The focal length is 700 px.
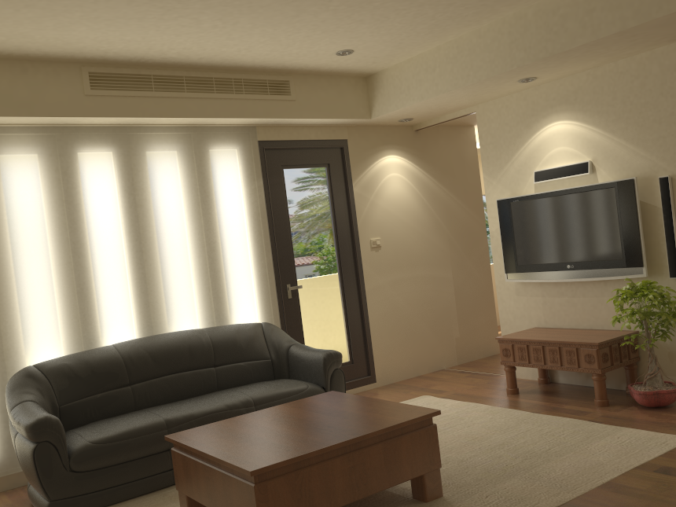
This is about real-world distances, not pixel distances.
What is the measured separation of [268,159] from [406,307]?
6.93ft

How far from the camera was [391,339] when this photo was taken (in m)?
7.03

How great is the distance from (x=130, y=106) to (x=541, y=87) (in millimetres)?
3408

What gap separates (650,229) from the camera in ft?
17.5

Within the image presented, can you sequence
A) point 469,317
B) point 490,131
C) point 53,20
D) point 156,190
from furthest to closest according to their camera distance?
point 469,317 > point 490,131 > point 156,190 > point 53,20

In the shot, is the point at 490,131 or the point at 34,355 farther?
the point at 490,131

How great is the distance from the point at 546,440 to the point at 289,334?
8.52 feet

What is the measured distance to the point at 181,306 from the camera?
5741mm

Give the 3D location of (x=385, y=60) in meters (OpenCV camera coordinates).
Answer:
(0.41, -1.69, 6.11)

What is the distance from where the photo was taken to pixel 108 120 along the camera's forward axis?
532cm

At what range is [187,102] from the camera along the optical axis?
5.58 meters

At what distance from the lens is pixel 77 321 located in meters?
5.26

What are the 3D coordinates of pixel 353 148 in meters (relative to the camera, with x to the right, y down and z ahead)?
(0.15, -1.03, 6.89)

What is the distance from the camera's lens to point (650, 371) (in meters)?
5.10

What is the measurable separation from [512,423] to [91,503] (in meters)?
2.93

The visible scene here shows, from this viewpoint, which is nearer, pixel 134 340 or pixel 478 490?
pixel 478 490

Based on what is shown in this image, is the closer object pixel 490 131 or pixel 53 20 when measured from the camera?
pixel 53 20

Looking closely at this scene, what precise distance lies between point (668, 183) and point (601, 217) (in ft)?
1.85

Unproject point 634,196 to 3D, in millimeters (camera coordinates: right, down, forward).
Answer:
(2242, -427, 5286)

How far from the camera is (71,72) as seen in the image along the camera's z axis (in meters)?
5.07

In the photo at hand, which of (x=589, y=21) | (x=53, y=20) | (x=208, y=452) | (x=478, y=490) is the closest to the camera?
(x=208, y=452)

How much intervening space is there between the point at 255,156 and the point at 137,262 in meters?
1.44

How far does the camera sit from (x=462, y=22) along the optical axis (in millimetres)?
5279
